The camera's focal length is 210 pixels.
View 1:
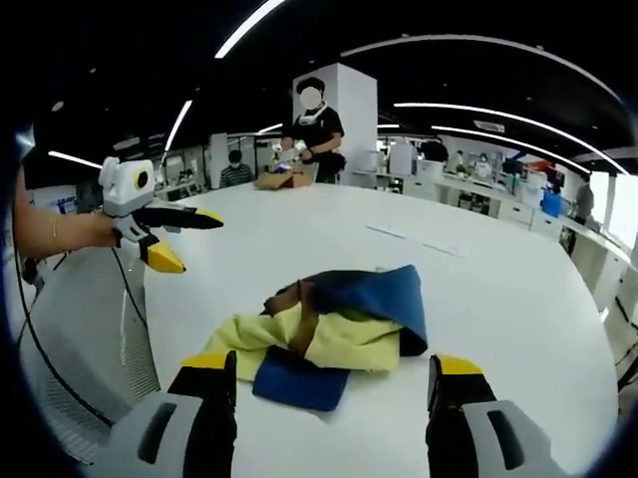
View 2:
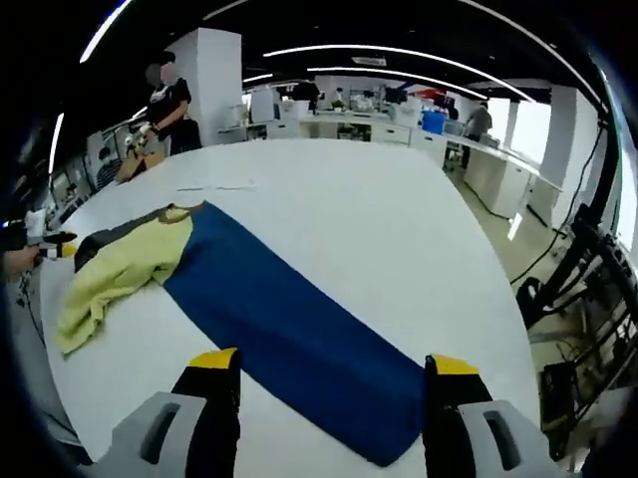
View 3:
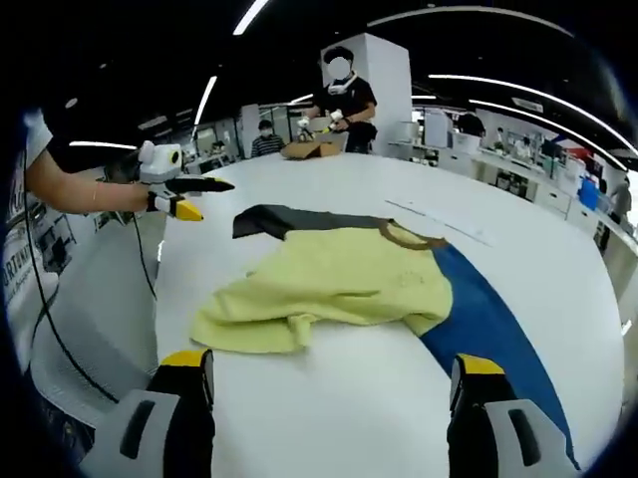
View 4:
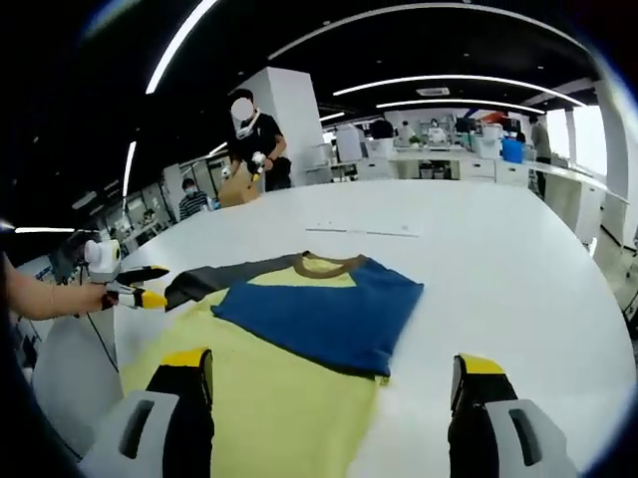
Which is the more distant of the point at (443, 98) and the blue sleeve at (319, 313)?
point at (443, 98)
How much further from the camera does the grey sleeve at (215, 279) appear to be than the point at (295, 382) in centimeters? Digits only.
21.6
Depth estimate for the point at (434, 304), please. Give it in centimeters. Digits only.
24.2
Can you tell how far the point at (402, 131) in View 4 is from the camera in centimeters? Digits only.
462.0
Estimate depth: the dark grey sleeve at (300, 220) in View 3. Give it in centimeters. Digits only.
45.6
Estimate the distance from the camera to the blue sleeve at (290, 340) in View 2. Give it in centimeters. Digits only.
17.0
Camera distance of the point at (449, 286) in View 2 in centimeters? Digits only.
21.4
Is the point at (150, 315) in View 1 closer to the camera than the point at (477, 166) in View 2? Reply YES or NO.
YES
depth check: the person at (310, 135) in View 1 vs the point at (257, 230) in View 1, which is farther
person at (310, 135) in View 1
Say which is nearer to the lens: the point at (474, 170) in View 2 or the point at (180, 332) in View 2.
point at (180, 332) in View 2
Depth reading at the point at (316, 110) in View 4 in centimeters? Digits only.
272.0
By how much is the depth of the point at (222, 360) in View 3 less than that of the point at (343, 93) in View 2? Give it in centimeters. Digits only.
429.2
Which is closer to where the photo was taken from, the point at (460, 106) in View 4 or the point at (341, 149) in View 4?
point at (341, 149) in View 4
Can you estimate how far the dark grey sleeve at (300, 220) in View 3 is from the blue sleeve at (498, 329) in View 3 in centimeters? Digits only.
41.8
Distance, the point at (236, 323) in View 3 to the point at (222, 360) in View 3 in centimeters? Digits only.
5.5
